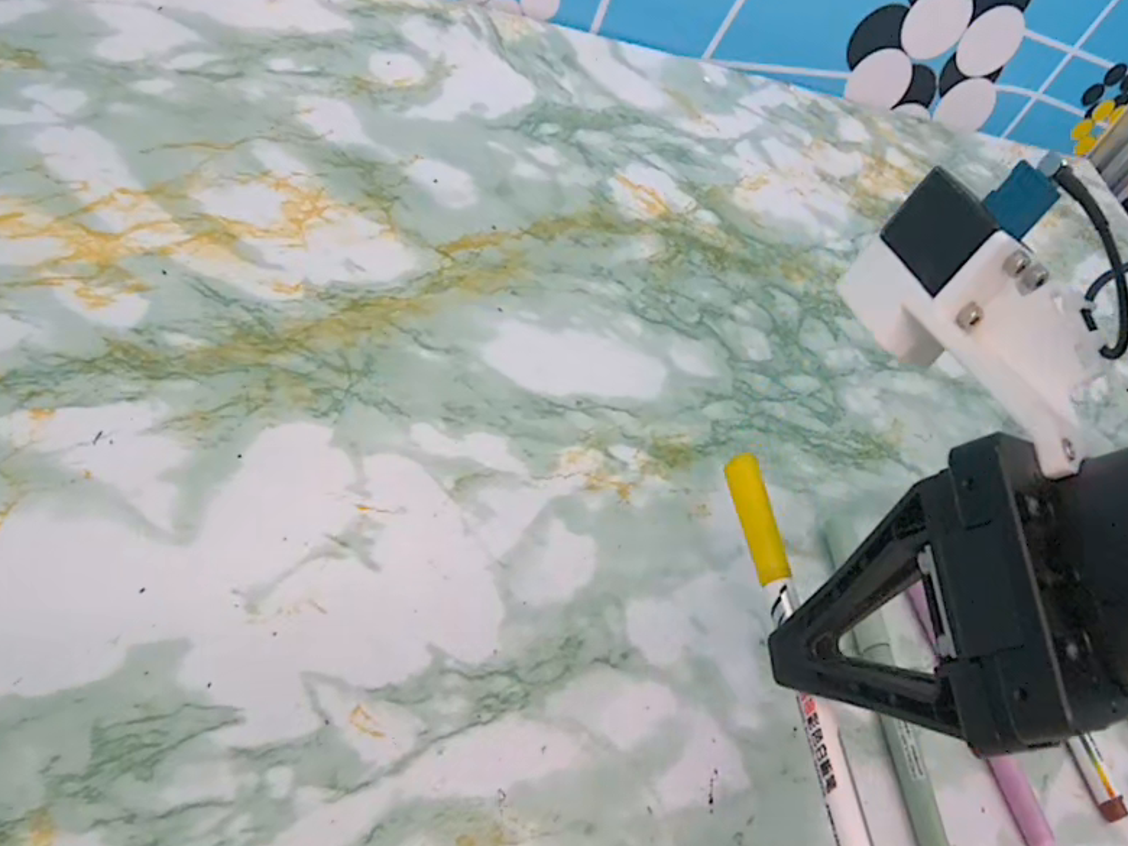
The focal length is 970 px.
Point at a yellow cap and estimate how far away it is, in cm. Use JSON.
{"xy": [741, 472], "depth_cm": 35.7}
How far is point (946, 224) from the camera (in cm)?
25.9
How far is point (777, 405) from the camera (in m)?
0.460
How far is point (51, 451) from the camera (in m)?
0.296
